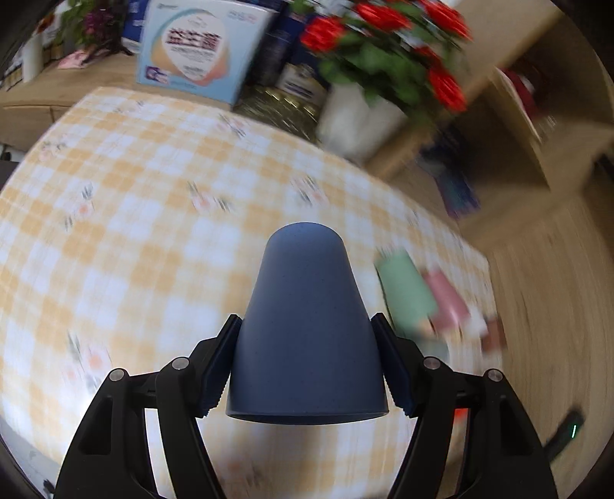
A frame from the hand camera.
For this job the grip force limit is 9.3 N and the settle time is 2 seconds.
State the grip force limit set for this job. The grip force limit is 9.3 N.
Could you check if pixel (286, 274) is closer to the camera than 8 centimeters? Format: JSON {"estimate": false}
Estimate the camera's range to pixel (301, 147). In centimeters, please. Roughly is fine. Format: JSON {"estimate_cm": 41}
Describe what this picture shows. A black two-fingered gripper holds an upside-down blue cup above a table with a checked cloth, with more cups to the right and red flowers at the back.
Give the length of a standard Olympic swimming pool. 50 metres
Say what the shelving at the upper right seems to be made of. The shelving seems to be made of wood or a wood-look board.
Looking at this photo, is the dark blue cup near (307, 337) or pixel (258, 443) farther from where the picture was taken? Format: JSON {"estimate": "pixel (258, 443)"}
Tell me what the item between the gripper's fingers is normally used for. It is a cup, normally used for holding drinks.
Camera distance of pixel (296, 394), in centimeters? Roughly is fine. Format: JSON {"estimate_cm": 7}
